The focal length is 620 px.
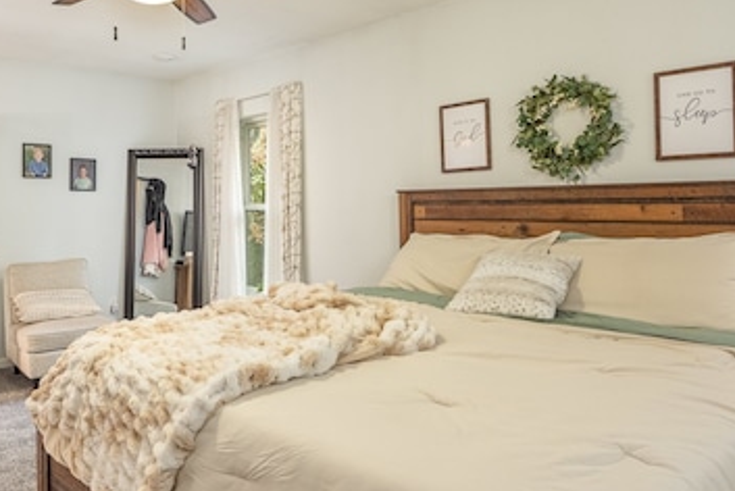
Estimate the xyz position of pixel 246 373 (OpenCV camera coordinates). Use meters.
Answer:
(-0.33, 0.34, 1.68)

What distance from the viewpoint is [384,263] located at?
415cm

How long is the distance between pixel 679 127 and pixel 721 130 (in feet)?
0.52

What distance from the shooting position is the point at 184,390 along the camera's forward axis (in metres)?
1.65

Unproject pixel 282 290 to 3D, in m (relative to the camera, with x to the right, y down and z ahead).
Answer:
(-0.38, 0.18, 2.64)

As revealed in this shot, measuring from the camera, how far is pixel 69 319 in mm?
4529

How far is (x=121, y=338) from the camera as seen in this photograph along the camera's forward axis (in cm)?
214

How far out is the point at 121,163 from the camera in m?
5.36

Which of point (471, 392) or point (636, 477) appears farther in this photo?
point (471, 392)

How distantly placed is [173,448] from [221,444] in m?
0.15

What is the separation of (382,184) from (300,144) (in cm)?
81

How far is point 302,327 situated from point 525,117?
74.2 inches

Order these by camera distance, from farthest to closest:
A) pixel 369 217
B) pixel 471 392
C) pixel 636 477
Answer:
pixel 369 217 > pixel 471 392 > pixel 636 477

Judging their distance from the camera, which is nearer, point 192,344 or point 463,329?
point 192,344

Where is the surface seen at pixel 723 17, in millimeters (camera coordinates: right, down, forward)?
(1491, -982, 2792)

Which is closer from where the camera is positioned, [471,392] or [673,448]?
[673,448]

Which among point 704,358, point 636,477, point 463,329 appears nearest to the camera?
point 636,477

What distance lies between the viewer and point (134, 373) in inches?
69.5

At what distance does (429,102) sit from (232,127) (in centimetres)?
198

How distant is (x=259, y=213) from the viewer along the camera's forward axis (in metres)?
5.12

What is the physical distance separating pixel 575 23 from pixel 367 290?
173 cm

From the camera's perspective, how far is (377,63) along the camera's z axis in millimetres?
4085

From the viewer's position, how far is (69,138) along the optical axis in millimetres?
5005
